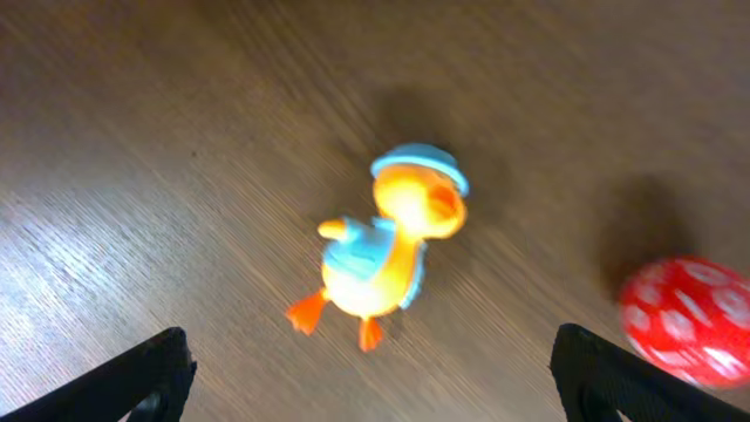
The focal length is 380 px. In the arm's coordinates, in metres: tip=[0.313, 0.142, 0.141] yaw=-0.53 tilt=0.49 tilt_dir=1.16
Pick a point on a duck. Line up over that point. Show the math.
Duck: pixel (373, 253)
Spot straight below the gripper: (387, 282)
Offset right in the picture ~ -0.009 m
Offset up in the picture ~ 0.015 m
Picture right, in the arm's axes = (cos(yaw), sin(yaw)) = (cos(-0.53), sin(-0.53)) = (0.863, -0.506)
Picture up, in the arm's axes = (-sin(yaw), cos(yaw)) = (0.506, 0.863)
Move = offset right * picture right + offset up * picture up = -0.009 * (0.863, -0.506) + 0.015 * (0.506, 0.863) = (0.000, 0.017) m
Target = tip + move = (0.313, 0.142) + (0.000, 0.017) = (0.313, 0.159) m
Length of the move = sqrt(0.000**2 + 0.017**2) = 0.017 m
Already lined up (within 0.02 m)? 0.017 < 0.02, so yes
